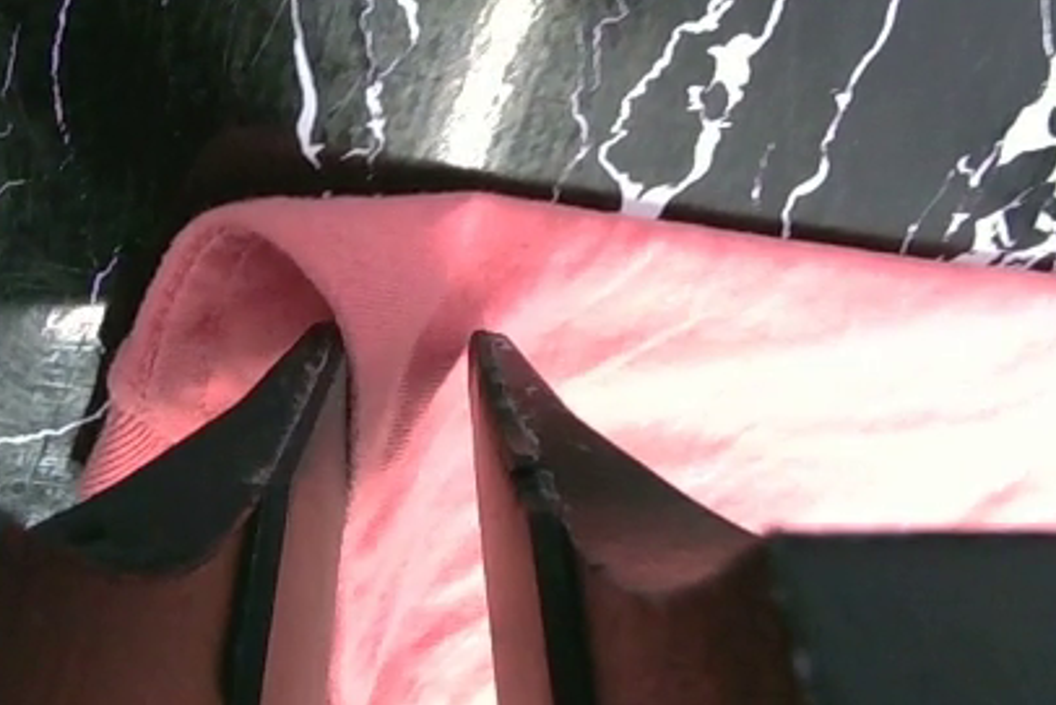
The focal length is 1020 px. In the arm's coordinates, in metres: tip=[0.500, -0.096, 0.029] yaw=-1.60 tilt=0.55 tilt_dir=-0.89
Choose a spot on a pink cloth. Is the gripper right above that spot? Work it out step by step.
Pink cloth: pixel (815, 386)
Where the gripper would land: (403, 343)
Offset right in the image ≈ 0.095 m
Offset up in the image ≈ -0.042 m
Image right, in the arm's axes = (cos(yaw), sin(yaw)) = (cos(-1.60), sin(-1.60)) = (-0.029, -1.000)
Image up, in the arm's axes = (-sin(yaw), cos(yaw)) = (1.000, -0.029)
Move = offset right · image right + offset up · image up = 0.095 · (-0.029, -1.000) + (-0.042) · (1.000, -0.029) = (-0.045, -0.094) m
New position = tip + move = (0.500, -0.096) + (-0.045, -0.094) = (0.455, -0.190) m
Length of the move = √((-0.045)² + (-0.094)²) = 0.104 m
Lined up (within 0.02 m)? 0.104 ≥ 0.02, so no
